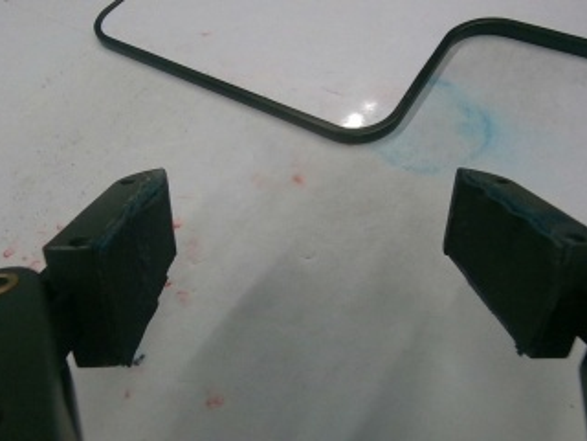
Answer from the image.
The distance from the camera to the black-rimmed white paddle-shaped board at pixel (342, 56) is 0.163 m.
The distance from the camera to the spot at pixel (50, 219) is 0.141 m.
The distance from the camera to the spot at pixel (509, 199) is 0.083 m.
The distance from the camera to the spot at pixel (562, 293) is 0.071 m.
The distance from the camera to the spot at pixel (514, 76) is 0.153 m.
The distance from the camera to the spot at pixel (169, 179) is 0.144 m.
